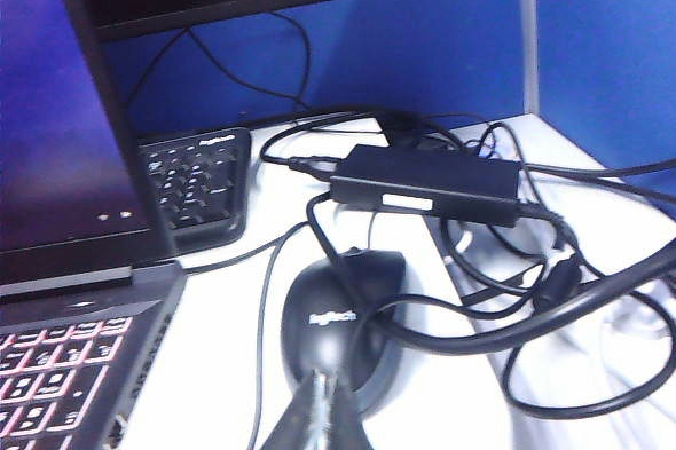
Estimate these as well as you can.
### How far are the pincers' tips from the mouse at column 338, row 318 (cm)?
about 13.9 cm

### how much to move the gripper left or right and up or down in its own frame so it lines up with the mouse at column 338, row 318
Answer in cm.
left by 0.9 cm, down by 9.4 cm

